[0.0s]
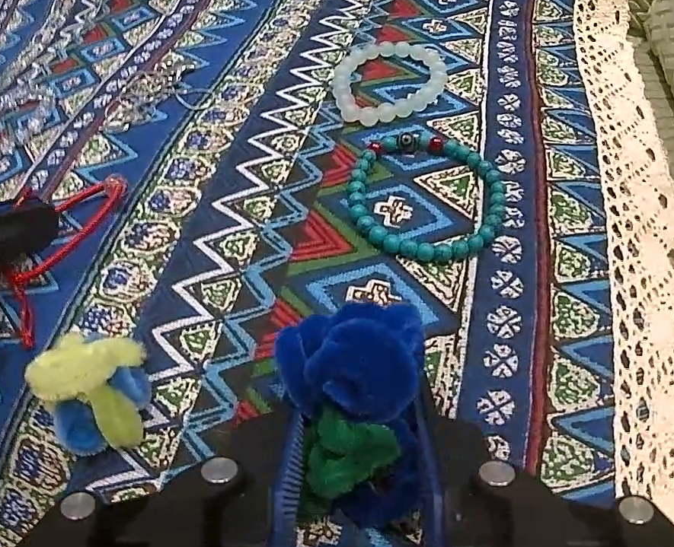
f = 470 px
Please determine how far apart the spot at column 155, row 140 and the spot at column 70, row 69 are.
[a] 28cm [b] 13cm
b
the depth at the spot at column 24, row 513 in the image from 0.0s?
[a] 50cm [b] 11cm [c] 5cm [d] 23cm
b
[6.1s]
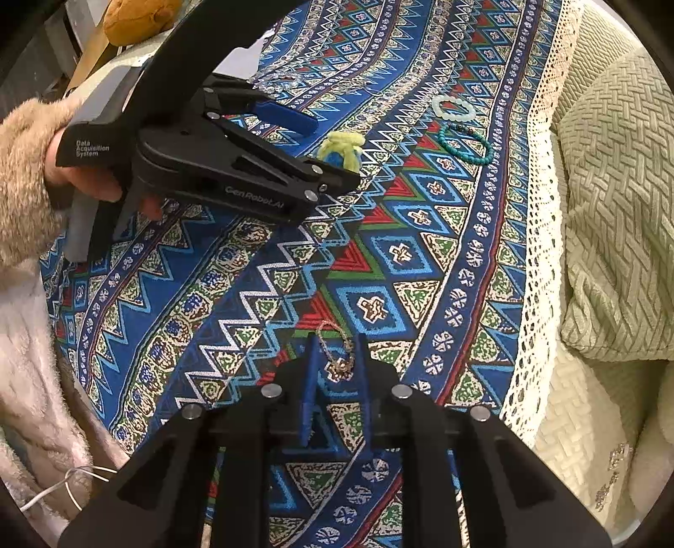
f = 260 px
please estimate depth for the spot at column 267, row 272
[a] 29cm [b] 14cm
b
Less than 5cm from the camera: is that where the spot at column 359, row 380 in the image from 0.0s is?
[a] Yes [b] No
b
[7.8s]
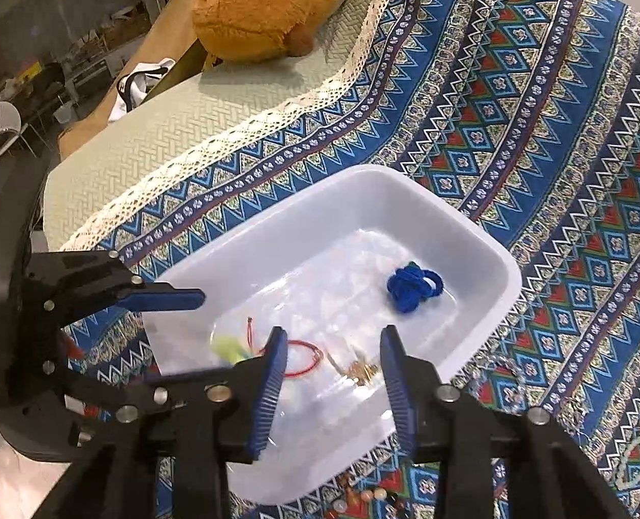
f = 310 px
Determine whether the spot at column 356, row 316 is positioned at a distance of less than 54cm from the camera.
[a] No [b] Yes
b
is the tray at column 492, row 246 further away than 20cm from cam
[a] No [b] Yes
b
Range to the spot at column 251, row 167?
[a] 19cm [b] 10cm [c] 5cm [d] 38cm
d
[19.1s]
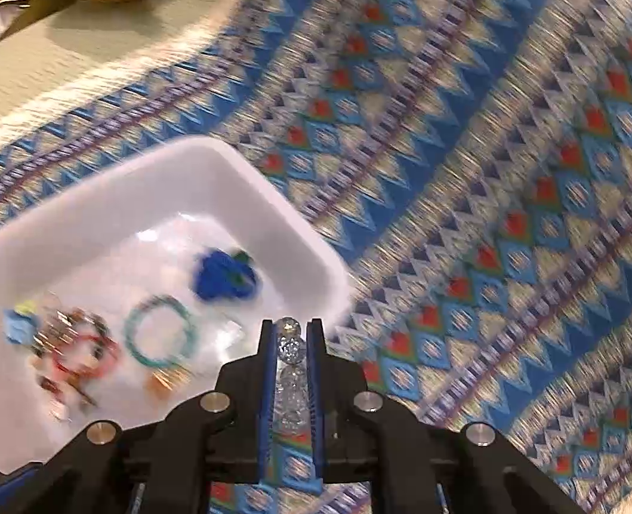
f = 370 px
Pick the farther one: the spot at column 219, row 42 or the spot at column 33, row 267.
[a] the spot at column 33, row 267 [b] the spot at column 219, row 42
b
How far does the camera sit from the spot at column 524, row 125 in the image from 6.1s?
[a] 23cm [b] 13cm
a
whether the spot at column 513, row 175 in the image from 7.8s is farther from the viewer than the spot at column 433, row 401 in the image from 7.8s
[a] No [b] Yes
b
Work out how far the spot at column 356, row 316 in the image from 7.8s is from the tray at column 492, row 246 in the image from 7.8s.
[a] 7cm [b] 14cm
b
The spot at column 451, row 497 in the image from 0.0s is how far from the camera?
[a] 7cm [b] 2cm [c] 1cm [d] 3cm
a
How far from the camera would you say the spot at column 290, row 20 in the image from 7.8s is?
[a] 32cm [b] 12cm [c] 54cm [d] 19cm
a
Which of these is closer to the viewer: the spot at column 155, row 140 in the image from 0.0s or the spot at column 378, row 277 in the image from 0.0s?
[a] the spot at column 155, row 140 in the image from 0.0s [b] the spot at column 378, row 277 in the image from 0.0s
b
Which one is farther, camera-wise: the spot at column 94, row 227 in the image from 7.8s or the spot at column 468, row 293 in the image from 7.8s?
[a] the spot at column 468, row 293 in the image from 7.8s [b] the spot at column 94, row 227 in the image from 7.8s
b
